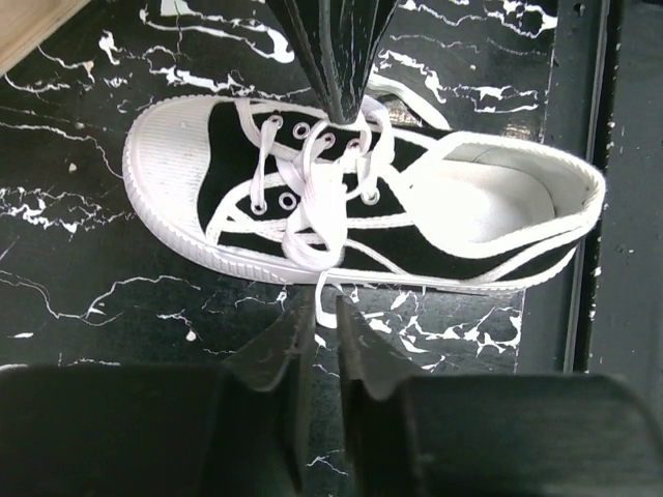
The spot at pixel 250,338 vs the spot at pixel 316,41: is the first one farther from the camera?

yes

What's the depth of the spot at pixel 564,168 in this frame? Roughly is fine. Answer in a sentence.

The range from the camera to the spot at pixel 564,168 is 18 cm.

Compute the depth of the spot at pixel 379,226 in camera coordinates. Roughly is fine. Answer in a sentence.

From the viewpoint of this photo, the spot at pixel 379,226 is 18 cm away.

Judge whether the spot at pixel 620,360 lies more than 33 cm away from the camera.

no

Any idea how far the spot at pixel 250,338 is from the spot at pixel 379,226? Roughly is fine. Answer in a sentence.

The actual distance between the spot at pixel 250,338 and the spot at pixel 379,226 is close to 11 cm.

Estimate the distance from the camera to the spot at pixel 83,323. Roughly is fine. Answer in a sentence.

The estimated depth of the spot at pixel 83,323 from the camera is 23 cm.

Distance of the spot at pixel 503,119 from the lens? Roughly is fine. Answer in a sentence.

The estimated depth of the spot at pixel 503,119 from the camera is 26 cm.

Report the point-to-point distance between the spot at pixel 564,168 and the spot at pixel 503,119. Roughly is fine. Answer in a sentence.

A straight line from the spot at pixel 564,168 to the spot at pixel 503,119 would be 10 cm long.

